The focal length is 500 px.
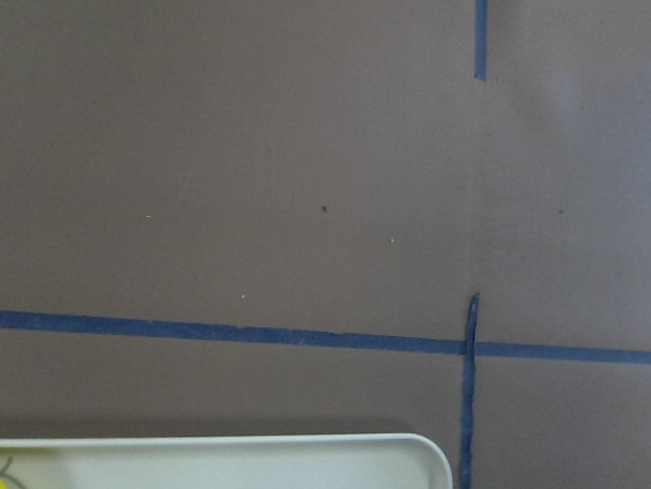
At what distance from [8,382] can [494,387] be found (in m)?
0.312

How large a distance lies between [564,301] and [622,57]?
22.8 cm

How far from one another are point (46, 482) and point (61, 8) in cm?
28.3

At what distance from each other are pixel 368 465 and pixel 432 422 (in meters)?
0.054

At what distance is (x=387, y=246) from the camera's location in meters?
0.351

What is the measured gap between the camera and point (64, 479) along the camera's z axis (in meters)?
0.276

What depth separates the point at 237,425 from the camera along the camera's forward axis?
30.7cm

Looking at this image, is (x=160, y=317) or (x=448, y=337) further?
(x=448, y=337)

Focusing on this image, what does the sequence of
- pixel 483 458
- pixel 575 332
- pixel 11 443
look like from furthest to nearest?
pixel 575 332
pixel 483 458
pixel 11 443

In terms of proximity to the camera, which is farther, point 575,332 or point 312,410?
point 575,332

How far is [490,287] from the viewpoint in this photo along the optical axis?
1.209 feet

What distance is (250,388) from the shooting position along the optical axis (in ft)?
1.024

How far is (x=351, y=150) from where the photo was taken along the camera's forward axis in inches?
13.91

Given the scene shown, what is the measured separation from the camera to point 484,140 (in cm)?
38.5

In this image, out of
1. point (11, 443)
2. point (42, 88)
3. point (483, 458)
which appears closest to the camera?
point (11, 443)

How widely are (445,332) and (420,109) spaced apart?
0.542 feet

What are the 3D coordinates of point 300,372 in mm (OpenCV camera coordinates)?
(-16, 83, 322)

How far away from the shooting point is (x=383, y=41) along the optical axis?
372mm

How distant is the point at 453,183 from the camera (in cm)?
37.2

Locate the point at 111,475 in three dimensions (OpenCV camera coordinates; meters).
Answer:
(-0.122, 0.132, 0.283)

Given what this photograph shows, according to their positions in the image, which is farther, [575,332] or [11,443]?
[575,332]

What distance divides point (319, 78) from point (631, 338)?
1.052ft

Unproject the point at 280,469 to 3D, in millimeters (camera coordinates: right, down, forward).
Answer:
(-28, 140, 308)
